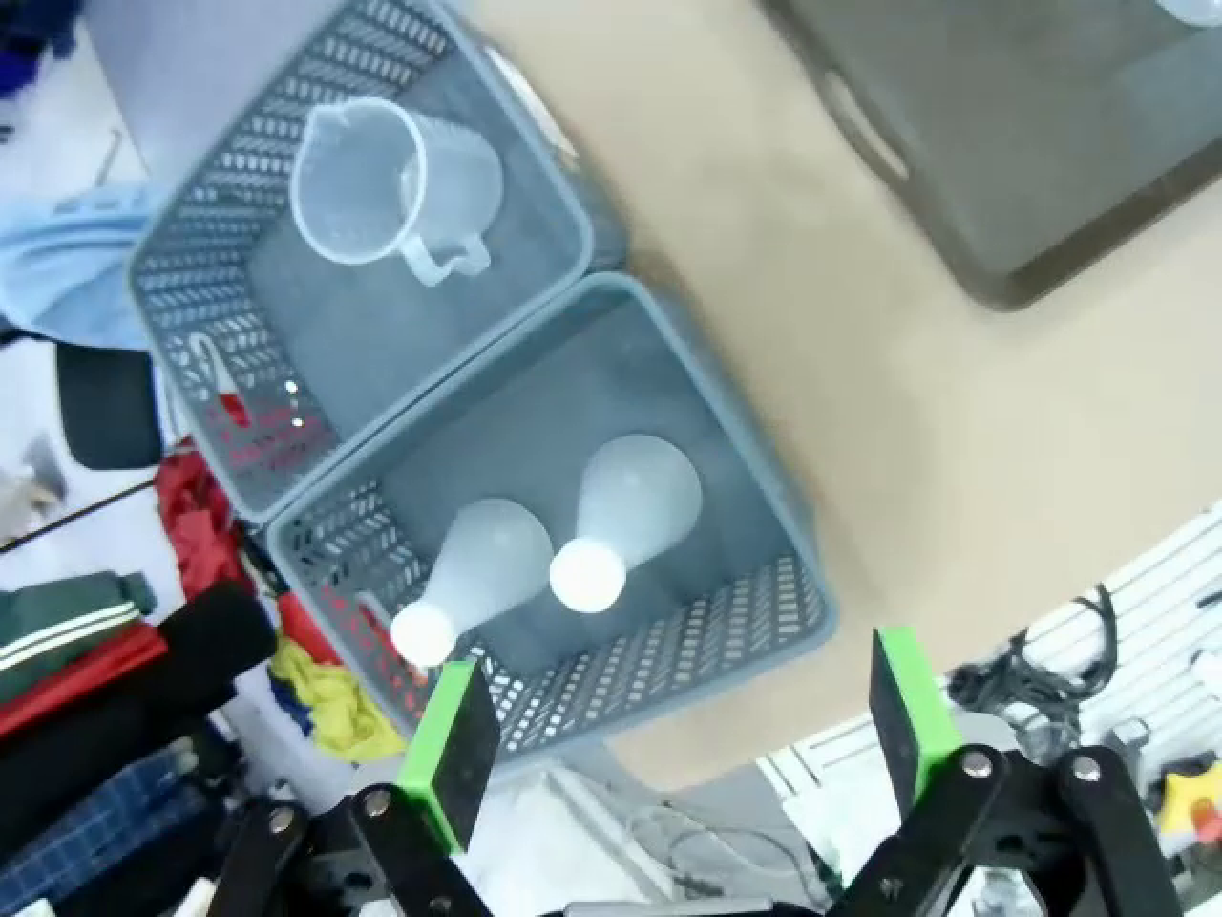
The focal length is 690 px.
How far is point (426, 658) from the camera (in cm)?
39.5
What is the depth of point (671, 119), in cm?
40.5
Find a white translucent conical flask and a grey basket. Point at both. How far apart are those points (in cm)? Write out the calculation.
White translucent conical flask: pixel (642, 497), depth ≈ 41.6 cm
Grey basket: pixel (329, 348), depth ≈ 51.1 cm
Offset in the image plane ≈ 26.7 cm
Depth offset = 51.1 − 41.6 = 9.5 cm
Total distance = √(offset in the image plane² + depth offset²) = √(26.7² + 9.5²) = 28.3 cm
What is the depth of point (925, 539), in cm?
44.6
